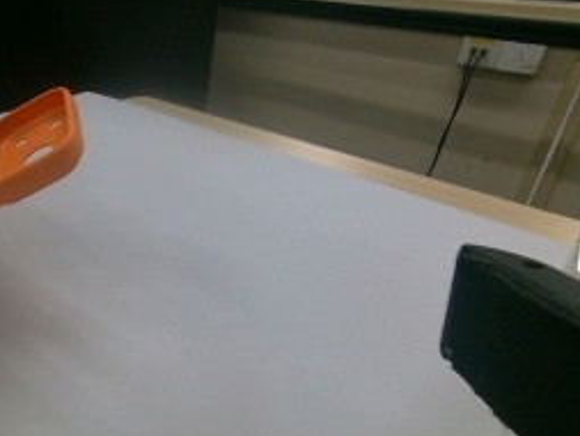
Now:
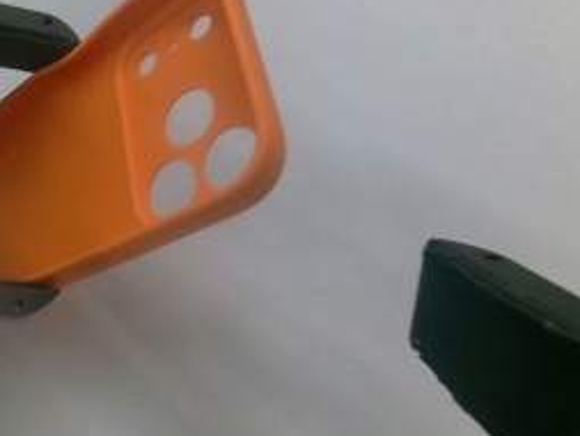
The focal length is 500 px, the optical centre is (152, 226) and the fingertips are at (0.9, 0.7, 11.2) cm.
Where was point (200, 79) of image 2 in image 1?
[48, 142]
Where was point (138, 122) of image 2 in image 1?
[7, 165]
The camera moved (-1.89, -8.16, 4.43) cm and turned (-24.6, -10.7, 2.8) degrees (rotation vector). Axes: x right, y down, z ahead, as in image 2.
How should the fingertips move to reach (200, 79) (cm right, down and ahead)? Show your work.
Same point in image 1: (48, 142)
Lens distortion: small
Corrected for the turn = (48, 142) rotated by (24.6, 10.7, -2.8) degrees = (124, -104)
Parallax in y = -104 - 79 = -183 px
Pixels from centre = -104 - 226 = -330 px
Depth = (focal length * move down - pixels from centre * move ahead) / parallax = (500 * (-8.16) - (-330) * 4.43) / (-183) = (-4080 - (-1461.9)) / (-183) = -2618.1 / (-183) = 14.3 cm
Right of the camera = (x - centre x) * depth / focal length = (200 - 152) * 14.3 / 500 = 1.4 cm
Down from the camera = (y - centre y) * depth / focal length = (79 - 226) * 14.3 / 500 = -4.2 cm
Offset = (right, down, depth) - fingertips = (1.4, -4.2, 14.3) - (0.9, 0.7, 11.2) = (0.5, -4.9, 3.1) cm
Would closing now pinch that exact spot? no
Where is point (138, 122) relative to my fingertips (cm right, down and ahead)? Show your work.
Same point in image 1: (7, 165)
Lens distortion: small
Corrected for the turn = (7, 165) rotated by (24.6, 10.7, -2.8) degrees = (82, -67)
Parallax in y = -67 - 122 = -189 px
Pixels from centre = -67 - 226 = -293 px
Depth = (focal length * move down - pixels from centre * move ahead) / parallax = (500 * (-8.16) - (-293) * 4.43) / (-189) = (-4080 - (-1297.99)) / (-189) = -2782.01 / (-189) = 14.7 cm
Right of the camera = (x - centre x) * depth / focal length = (138 - 152) * 14.7 / 500 = -0.4 cm
Down from the camera = (y - centre y) * depth / focal length = (122 - 226) * 14.7 / 500 = -3.1 cm
Offset = (right, down, depth) - fingertips = (-0.4, -3.1, 14.7) - (0.9, 0.7, 11.2) = (-1.3, -3.8, 3.5) cm
Would closing now pinch that exact spot? no
